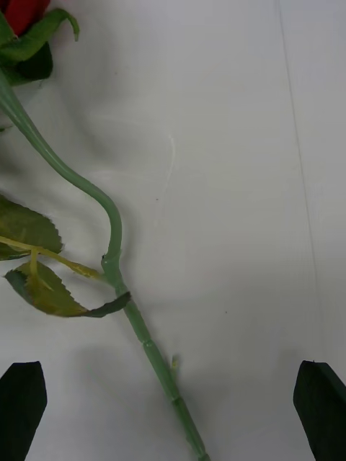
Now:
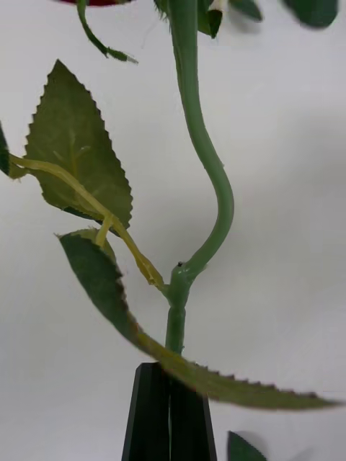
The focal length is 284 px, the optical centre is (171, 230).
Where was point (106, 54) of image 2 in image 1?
out of view
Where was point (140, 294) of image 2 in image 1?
[86, 394]
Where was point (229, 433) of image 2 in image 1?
out of view
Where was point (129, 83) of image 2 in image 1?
out of view
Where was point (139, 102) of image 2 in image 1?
out of view
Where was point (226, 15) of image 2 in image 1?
out of view
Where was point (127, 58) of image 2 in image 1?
out of view
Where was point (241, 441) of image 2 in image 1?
out of view
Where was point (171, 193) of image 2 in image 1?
[174, 187]
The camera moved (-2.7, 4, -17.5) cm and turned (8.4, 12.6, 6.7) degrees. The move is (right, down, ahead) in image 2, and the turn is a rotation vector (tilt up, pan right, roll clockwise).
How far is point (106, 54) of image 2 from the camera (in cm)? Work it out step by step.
Same point in image 1: out of view, so can't triangulate
Depth ≈ 28.5 cm
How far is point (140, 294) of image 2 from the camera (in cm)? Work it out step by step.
Same point in image 1: (86, 394)
Lens distortion: small
Without the rotation = (86, 394) rotated by (-8.4, -12.6, -6.7) degrees = (25, 491)
Disparity in y = 491 − 294 = 197 px
Pixels from centre = 491 − 230 = 261 px
Depth = (focal length × move down − pixels from centre × move ahead) ÷ disparity = (284 × 4 − 261 × (-17.5)) ÷ 197 = (1136 − (-4567.5)) ÷ 197 = 5703.5 ÷ 197 = 29.0 cm
